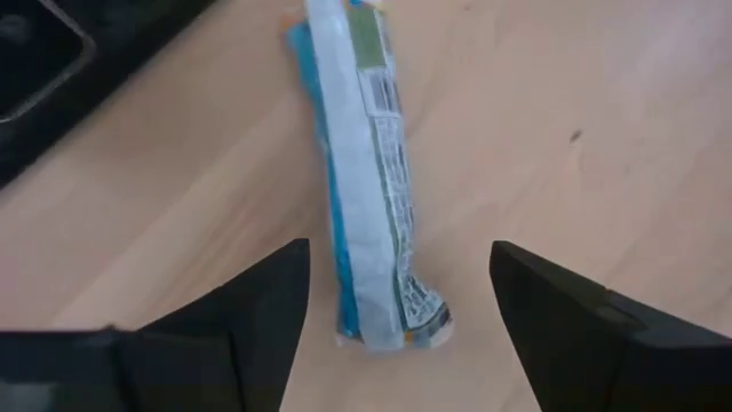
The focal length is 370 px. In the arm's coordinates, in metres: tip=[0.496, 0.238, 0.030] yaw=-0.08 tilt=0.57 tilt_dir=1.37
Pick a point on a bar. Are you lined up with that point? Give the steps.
Bar: pixel (366, 172)
Spot straight below the gripper: (400, 268)
Offset right in the picture: about -0.011 m
Offset up in the picture: about 0.030 m
Picture right, in the arm's axes = (cos(yaw), sin(yaw)) = (cos(-0.08), sin(-0.08)) = (0.997, -0.080)
Picture up, in the arm's axes = (-sin(yaw), cos(yaw)) = (0.080, 0.997)
Move = offset right * picture right + offset up * picture up = -0.011 * (0.997, -0.080) + 0.030 * (0.080, 0.997) = (-0.009, 0.031) m
New position = tip + move = (0.496, 0.238) + (-0.009, 0.031) = (0.487, 0.269) m
Distance to move = sqrt((-0.009)^2 + 0.031^2) = 0.032 m
Lined up (within 0.02 m)? 0.032 >= 0.02, so no
